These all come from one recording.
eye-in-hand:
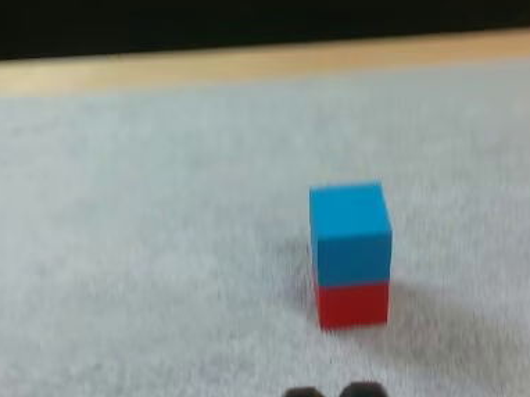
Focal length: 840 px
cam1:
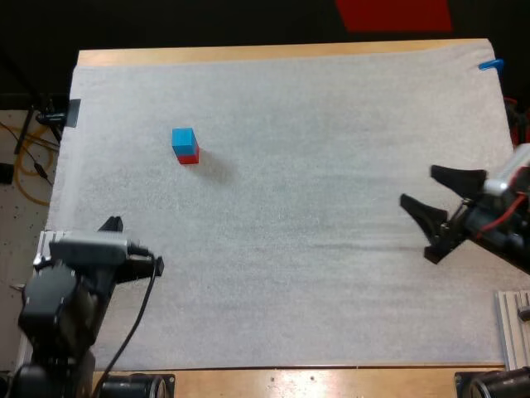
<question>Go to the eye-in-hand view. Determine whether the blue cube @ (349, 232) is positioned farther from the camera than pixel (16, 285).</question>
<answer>no</answer>
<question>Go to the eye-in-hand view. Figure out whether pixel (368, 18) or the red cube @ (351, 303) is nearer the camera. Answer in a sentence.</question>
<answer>Between the red cube @ (351, 303) and pixel (368, 18), the one more in the foreground is the red cube @ (351, 303).</answer>
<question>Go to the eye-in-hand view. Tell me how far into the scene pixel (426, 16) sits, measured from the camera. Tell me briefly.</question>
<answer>Pixel (426, 16) has a depth from the camera of 0.899 meters.</answer>
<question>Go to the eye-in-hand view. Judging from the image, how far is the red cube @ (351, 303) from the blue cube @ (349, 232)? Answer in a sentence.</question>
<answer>A straight line from the red cube @ (351, 303) to the blue cube @ (349, 232) would be 0.054 meters long.</answer>
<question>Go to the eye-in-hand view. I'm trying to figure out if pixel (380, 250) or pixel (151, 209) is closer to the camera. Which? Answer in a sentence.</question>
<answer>Checking pixel (380, 250) against pixel (151, 209), the one with less depth is pixel (380, 250).</answer>
